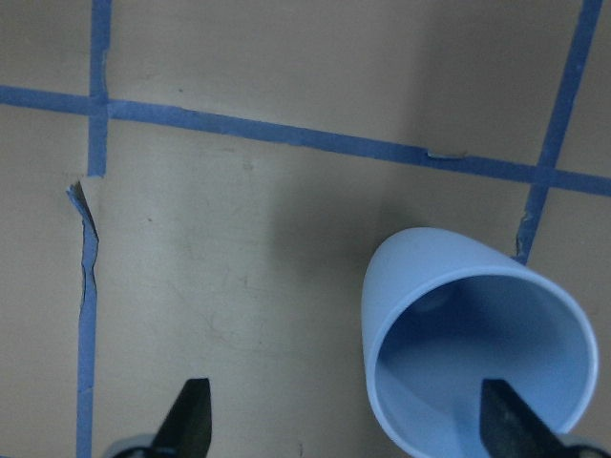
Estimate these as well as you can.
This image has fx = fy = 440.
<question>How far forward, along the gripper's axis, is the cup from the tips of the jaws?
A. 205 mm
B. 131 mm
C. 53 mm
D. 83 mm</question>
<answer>D.</answer>
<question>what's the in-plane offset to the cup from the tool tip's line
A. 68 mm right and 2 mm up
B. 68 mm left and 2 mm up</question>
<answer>A.</answer>
